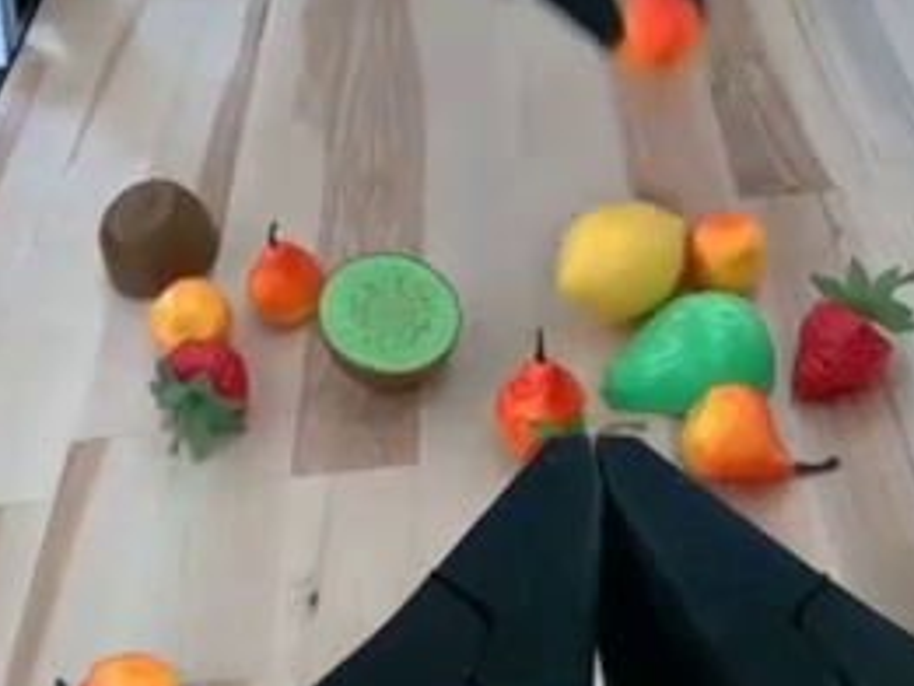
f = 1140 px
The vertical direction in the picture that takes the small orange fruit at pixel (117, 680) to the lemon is up.
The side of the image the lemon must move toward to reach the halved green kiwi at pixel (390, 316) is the left.
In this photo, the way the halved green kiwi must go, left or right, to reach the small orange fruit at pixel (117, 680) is left.
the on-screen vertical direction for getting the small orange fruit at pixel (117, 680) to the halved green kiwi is up
